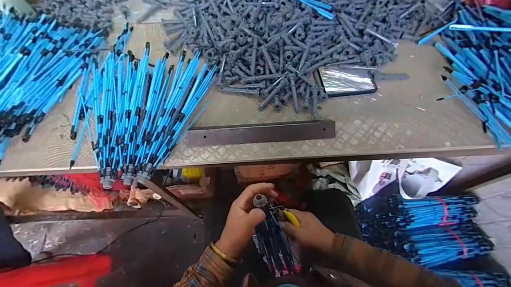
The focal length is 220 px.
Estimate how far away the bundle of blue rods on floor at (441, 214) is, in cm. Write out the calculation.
Edges: (396, 215), (476, 212)
Physical size ≈ 27.7 cm
Apparent size = √((476 − 396)² + (215 − 212)²) = 80 px
Depth = focal length × physical size / apparent size = 220 × 27.7 / 80 = 76.2 cm
